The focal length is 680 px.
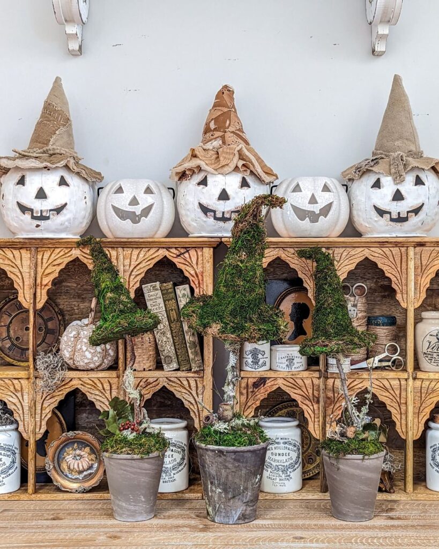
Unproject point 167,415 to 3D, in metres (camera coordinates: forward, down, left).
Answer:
(3.12, 0.65, 0.24)

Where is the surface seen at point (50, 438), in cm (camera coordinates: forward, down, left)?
(299, 72, 74)

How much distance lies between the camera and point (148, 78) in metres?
3.13

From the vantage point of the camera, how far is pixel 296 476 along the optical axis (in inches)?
111

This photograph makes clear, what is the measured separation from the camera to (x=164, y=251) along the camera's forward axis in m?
2.79

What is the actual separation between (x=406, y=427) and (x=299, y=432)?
435mm

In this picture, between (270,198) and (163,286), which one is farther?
(163,286)

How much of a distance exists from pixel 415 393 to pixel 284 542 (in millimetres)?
887

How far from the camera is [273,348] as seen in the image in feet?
9.34

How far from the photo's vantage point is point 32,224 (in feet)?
9.01

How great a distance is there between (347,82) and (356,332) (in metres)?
1.25

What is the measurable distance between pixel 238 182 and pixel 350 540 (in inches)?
55.5

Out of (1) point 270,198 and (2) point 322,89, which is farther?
(2) point 322,89

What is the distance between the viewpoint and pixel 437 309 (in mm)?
3072

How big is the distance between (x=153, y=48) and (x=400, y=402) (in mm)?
1913

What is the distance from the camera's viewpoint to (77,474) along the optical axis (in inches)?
111

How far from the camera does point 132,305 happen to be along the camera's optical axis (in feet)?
8.30

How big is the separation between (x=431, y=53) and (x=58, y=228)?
1.85 metres

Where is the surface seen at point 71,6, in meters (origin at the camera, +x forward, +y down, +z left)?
(2.94, -1.15, 0.64)

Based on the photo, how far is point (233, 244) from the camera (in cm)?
244
